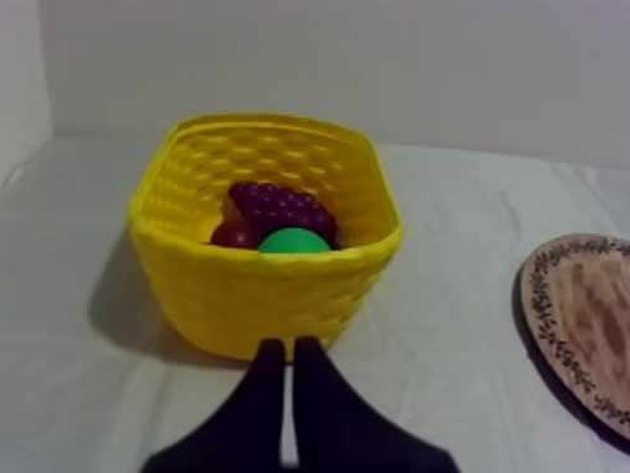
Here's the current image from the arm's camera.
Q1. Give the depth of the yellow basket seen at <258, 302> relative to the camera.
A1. Estimated at 30.7 cm.

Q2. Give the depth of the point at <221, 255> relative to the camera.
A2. Estimated at 28.4 cm.

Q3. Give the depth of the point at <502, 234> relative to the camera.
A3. Estimated at 52.9 cm.

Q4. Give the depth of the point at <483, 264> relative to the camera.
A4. Estimated at 48.0 cm.

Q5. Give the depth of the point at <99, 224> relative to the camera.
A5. Estimated at 49.1 cm.

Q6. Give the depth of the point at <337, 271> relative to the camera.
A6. Estimated at 30.3 cm.

